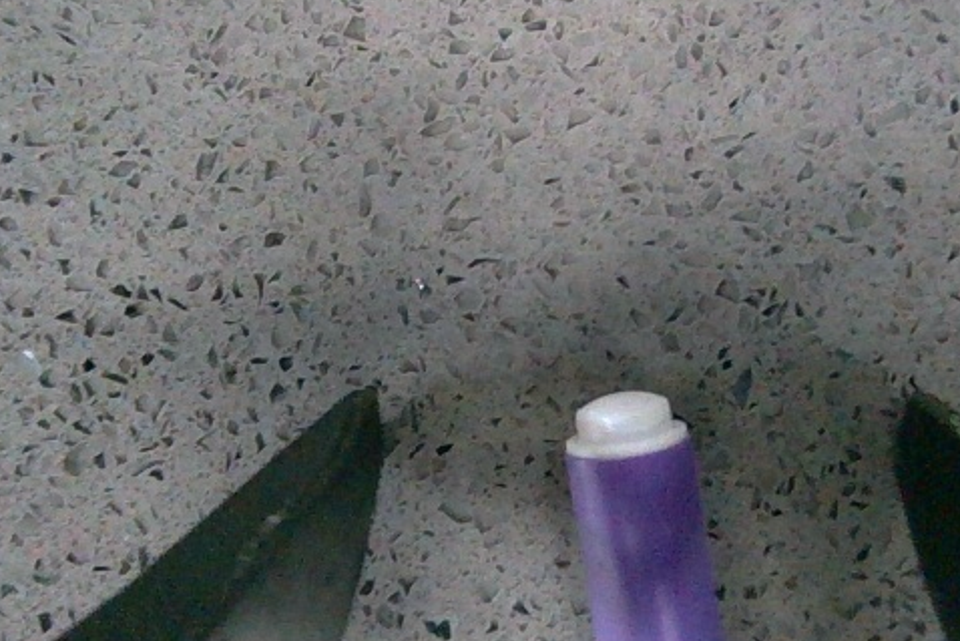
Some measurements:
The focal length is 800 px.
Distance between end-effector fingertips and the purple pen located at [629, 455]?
0.010 metres
